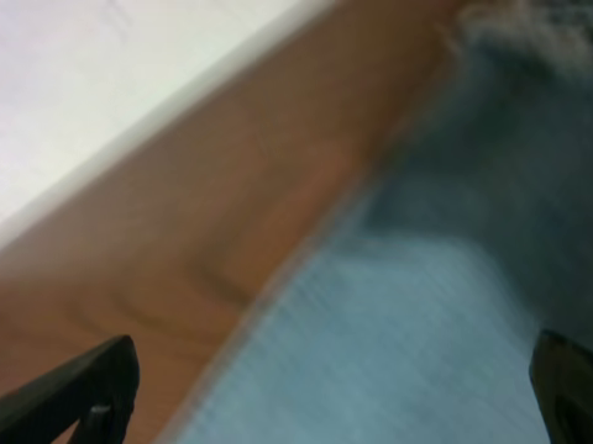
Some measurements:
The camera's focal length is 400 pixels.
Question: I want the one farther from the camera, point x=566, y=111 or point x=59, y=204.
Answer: Ranking point x=566, y=111 and point x=59, y=204 by depth, the farther comes out as point x=59, y=204.

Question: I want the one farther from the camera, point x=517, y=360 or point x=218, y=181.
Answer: Ranking point x=517, y=360 and point x=218, y=181 by depth, the farther comes out as point x=218, y=181.

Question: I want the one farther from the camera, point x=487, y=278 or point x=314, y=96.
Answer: Ranking point x=487, y=278 and point x=314, y=96 by depth, the farther comes out as point x=314, y=96.

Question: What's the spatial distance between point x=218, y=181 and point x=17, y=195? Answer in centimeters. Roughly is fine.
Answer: Measured point to point, point x=218, y=181 and point x=17, y=195 are 26 centimeters apart.

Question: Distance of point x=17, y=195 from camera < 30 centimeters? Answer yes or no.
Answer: no

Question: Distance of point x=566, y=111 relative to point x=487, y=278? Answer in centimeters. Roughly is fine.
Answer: Measured point to point, point x=487, y=278 and point x=566, y=111 are 6 centimeters apart.

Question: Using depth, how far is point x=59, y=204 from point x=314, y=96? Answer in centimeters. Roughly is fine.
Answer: The distance of point x=59, y=204 from point x=314, y=96 is about 29 centimeters.

